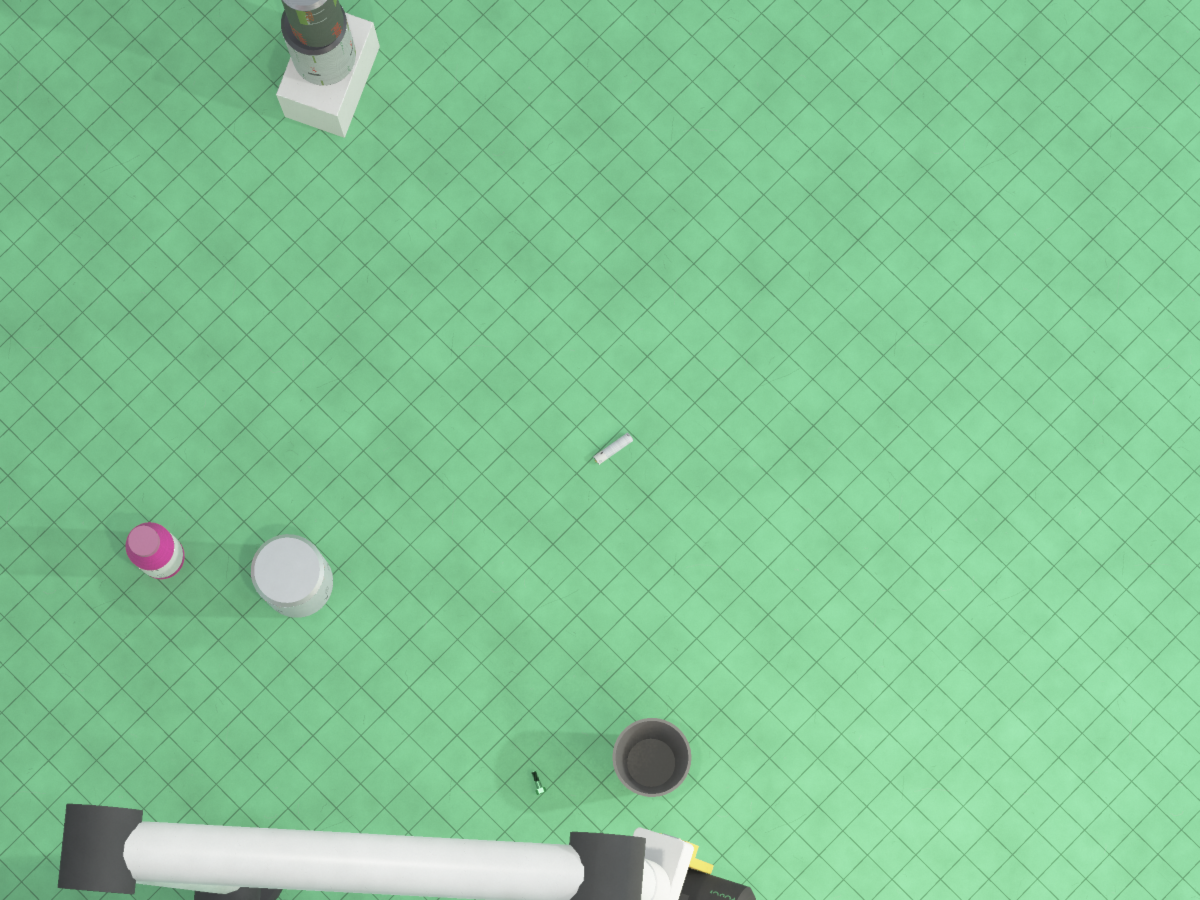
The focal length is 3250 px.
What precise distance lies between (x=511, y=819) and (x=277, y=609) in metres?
0.322

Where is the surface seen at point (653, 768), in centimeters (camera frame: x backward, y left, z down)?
(-333.4, -5.5, 32.7)

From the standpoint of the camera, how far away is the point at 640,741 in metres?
3.339

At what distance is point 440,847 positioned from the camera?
272.8 centimetres

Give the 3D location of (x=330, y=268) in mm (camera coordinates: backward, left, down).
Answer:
(-3422, 284, -191)

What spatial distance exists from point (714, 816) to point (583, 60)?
2.660ft

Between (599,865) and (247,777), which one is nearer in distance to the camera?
(599,865)

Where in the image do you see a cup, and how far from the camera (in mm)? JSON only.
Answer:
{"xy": [651, 757], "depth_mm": 3336}

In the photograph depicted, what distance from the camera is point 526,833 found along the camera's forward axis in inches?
131.07

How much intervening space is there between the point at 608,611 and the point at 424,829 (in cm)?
29.3

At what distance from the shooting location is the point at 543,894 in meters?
2.735

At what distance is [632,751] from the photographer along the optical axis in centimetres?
333.7

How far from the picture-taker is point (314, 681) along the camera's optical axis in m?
3.355

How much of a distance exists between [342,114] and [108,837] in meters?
0.974

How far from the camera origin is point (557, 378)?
11.161 ft

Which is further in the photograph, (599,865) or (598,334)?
(598,334)

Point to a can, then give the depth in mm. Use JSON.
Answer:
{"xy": [292, 575], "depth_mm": 3261}

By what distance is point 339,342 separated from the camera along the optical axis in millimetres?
3409
